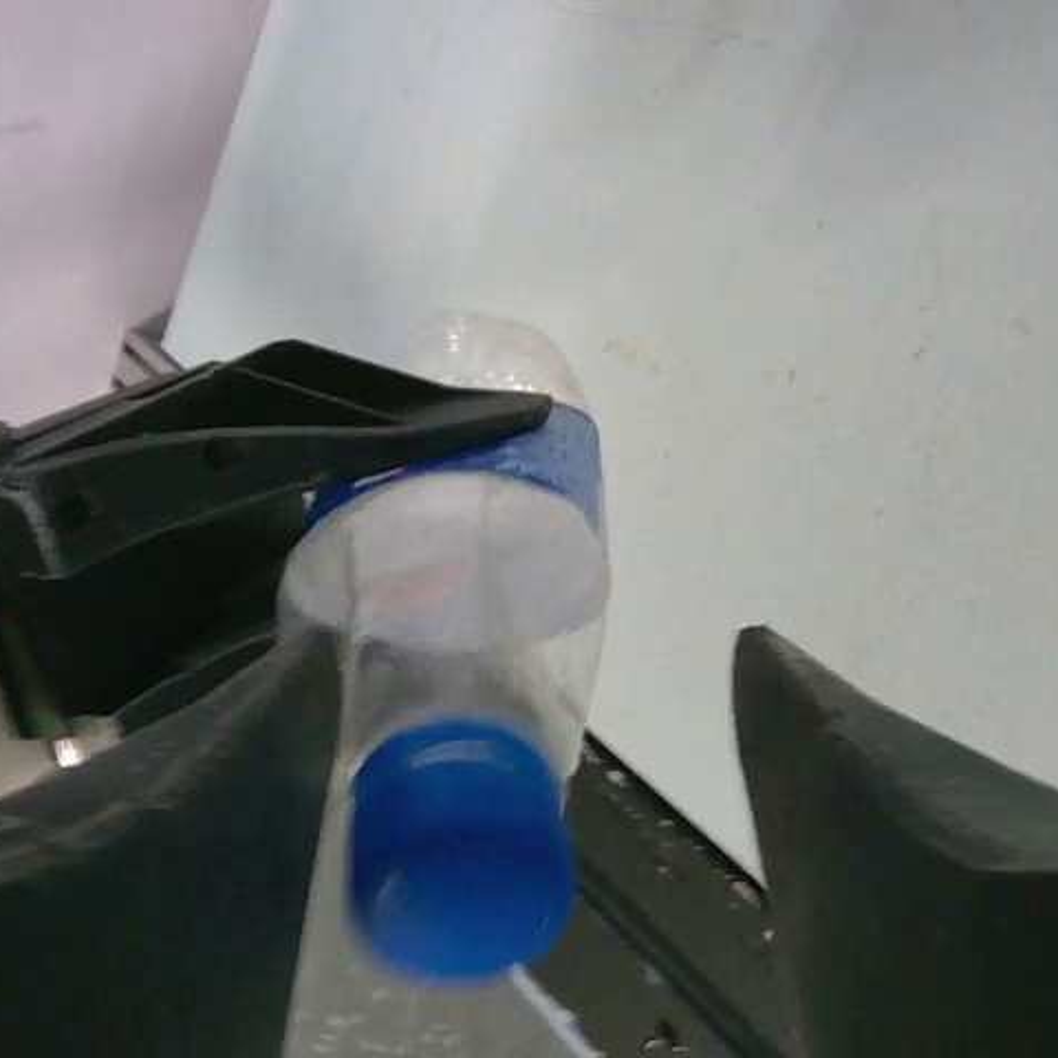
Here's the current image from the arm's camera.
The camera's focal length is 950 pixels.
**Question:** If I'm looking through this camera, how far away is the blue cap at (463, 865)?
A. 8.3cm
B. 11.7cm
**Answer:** B

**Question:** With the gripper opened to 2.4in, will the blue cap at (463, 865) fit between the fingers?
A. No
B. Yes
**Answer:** B

